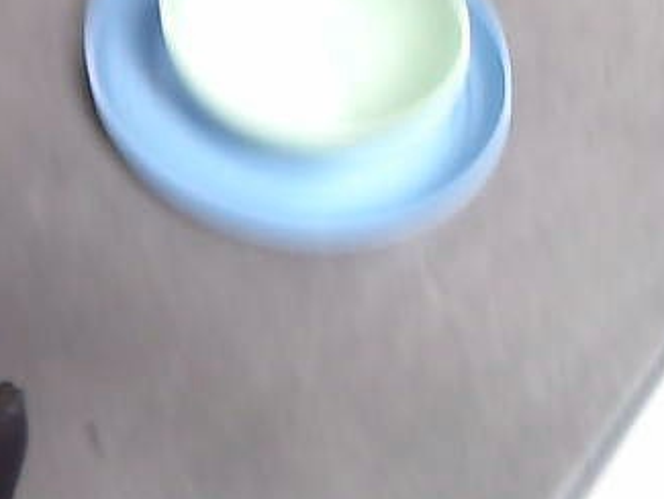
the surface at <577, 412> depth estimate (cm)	40
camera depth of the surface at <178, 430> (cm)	37
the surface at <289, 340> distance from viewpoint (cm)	39
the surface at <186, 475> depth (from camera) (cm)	36
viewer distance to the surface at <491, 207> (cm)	44
